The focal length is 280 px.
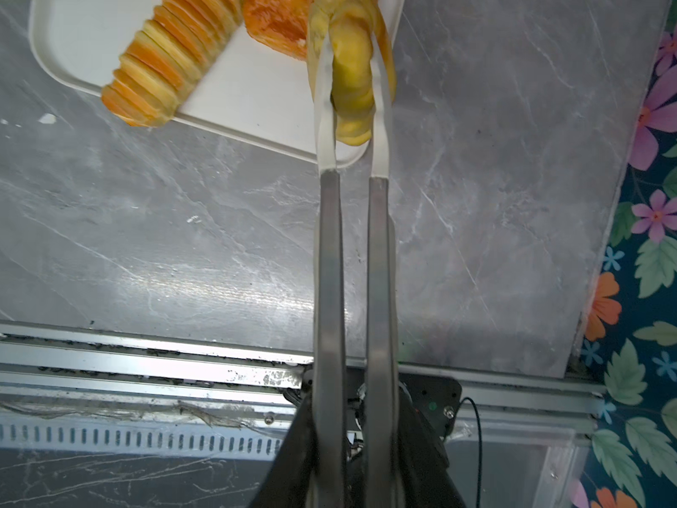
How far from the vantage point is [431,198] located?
0.319 metres

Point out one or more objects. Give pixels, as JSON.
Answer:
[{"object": "yellow pastry", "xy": [352, 84]}]

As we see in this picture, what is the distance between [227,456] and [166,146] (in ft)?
1.079

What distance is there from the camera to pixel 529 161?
0.321 metres

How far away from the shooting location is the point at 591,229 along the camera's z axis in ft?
1.122

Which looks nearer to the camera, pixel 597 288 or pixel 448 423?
pixel 448 423

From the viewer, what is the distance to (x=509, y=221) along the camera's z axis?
13.04 inches

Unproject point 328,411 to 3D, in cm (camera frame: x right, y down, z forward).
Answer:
(-0.2, 3.7, 7.2)

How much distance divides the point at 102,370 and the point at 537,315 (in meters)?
0.509

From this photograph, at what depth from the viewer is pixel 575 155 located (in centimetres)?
32.4

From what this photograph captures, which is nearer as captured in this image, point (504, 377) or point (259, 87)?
point (259, 87)

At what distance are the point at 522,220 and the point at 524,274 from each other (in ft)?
0.209

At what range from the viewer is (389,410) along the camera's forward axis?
7.2 centimetres

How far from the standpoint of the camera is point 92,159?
0.936ft

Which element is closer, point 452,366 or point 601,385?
point 452,366

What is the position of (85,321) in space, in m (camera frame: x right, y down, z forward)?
(-0.261, 0.065, 0.312)

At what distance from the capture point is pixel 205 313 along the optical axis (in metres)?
0.321

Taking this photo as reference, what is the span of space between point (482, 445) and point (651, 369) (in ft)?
0.744
